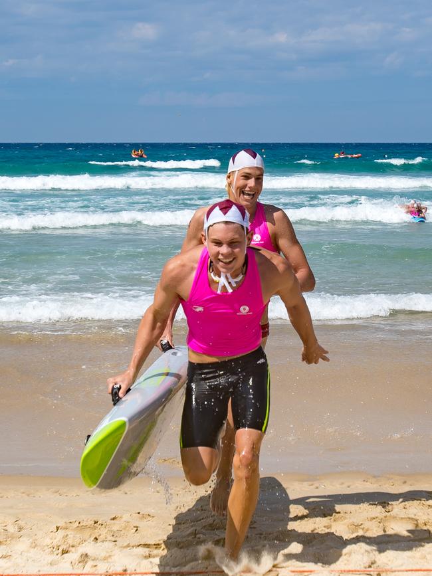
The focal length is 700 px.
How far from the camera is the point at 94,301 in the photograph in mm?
9469

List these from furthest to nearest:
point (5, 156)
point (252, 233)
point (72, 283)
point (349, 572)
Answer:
point (5, 156) → point (72, 283) → point (252, 233) → point (349, 572)

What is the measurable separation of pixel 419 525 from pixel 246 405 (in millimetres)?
1400

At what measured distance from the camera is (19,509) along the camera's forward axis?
4375 millimetres

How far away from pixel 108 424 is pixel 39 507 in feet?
3.88

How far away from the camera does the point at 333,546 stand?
153 inches

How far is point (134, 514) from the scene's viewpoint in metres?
4.30

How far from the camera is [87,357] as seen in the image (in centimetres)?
723

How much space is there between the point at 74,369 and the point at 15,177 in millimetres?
26930

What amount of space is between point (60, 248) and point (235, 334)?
37.4 feet

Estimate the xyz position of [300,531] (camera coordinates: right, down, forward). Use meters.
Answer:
(0.49, 1.42, 4.09)

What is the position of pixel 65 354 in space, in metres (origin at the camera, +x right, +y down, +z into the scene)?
(-1.57, 0.69, 7.34)

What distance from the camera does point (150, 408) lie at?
12.6ft

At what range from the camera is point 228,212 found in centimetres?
345

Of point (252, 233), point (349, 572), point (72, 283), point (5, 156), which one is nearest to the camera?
point (349, 572)

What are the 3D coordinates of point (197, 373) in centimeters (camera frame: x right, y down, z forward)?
(-10, 46, 381)

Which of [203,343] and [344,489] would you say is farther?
[344,489]

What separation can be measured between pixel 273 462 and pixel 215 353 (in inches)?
66.8

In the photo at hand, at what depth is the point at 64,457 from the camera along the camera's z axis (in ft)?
16.9

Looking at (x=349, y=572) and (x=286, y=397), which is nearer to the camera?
(x=349, y=572)

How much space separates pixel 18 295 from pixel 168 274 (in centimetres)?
695

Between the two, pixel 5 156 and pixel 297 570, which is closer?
pixel 297 570

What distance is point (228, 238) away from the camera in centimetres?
342
